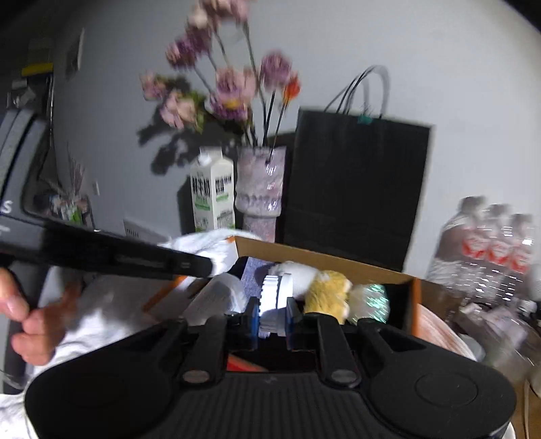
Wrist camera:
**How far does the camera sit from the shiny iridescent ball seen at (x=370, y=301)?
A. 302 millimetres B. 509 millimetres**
A. 302 millimetres

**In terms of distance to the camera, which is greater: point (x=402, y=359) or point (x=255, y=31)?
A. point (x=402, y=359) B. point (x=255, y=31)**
B. point (x=255, y=31)

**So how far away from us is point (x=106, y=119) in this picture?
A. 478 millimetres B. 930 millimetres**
B. 930 millimetres

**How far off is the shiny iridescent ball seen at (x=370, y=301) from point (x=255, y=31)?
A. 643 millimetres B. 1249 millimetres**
A. 643 millimetres

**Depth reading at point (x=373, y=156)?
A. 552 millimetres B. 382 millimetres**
B. 382 millimetres

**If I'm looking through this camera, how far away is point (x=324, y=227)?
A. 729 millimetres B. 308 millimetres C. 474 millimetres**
C. 474 millimetres

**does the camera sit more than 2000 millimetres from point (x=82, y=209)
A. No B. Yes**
A. No

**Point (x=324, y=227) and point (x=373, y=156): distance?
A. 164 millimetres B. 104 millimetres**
A. 164 millimetres

